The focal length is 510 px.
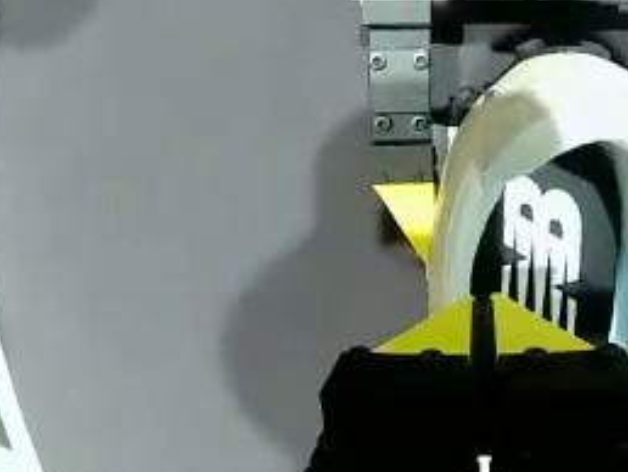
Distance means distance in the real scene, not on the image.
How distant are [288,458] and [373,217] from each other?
0.449 ft

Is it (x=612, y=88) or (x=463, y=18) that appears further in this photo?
(x=463, y=18)

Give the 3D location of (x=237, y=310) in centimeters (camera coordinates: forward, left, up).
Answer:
(25.0, 3.8, -3.7)

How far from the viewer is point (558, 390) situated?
0.246 ft

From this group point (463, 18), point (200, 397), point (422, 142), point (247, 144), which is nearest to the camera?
point (422, 142)

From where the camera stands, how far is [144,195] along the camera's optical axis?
0.848 ft

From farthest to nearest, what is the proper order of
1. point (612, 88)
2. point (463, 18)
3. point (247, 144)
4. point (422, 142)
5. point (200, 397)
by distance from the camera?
point (200, 397)
point (247, 144)
point (463, 18)
point (422, 142)
point (612, 88)

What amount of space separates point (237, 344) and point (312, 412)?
4.8 centimetres

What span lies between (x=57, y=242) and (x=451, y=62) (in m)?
0.243

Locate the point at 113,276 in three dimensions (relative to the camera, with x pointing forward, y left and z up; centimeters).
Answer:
(27.2, 11.2, -2.7)

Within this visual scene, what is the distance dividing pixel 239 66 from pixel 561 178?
0.153 m

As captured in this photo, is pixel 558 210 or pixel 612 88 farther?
pixel 558 210

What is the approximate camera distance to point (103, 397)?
0.948 ft

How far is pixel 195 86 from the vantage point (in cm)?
24.3

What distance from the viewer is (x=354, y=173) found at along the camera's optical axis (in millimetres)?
224

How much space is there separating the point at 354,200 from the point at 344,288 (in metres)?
0.040

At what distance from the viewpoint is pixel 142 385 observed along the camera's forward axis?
27.7cm

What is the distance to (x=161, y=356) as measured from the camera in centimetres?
26.9

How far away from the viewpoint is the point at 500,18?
0.196 meters

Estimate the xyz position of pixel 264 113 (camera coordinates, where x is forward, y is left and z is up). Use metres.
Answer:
(0.233, 0.024, 0.055)

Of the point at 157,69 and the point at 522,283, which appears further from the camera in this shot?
the point at 157,69

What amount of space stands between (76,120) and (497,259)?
9.16 inches

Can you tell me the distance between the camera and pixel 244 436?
0.855 ft
